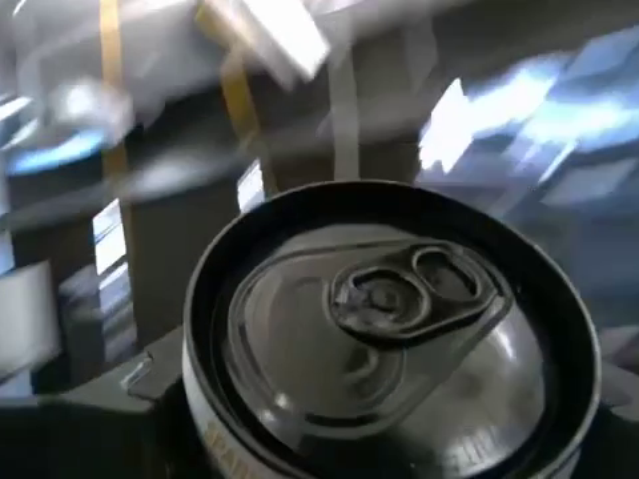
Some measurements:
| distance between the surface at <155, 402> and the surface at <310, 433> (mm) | 23 |
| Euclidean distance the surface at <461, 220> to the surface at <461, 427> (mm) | 46 |
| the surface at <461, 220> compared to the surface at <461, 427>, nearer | surface at <461, 427> |
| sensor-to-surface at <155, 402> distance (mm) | 60 |
